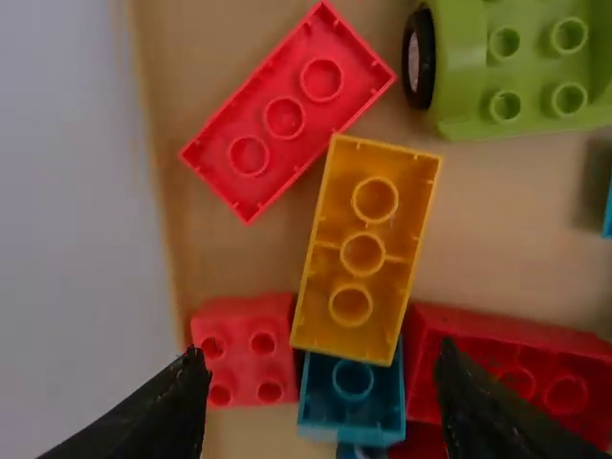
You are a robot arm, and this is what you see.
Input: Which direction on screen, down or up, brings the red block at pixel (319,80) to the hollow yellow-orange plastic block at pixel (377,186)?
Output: down
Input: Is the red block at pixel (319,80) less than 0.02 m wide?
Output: Nope
